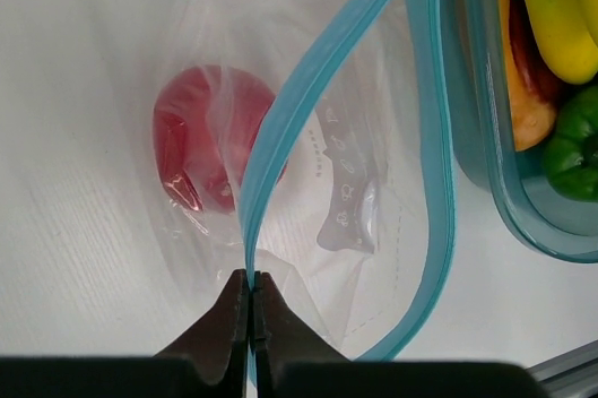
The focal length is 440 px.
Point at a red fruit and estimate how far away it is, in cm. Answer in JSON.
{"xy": [209, 110], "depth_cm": 24.8}
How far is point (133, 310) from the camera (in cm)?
29.4
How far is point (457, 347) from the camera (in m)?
0.351
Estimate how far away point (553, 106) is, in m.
0.283
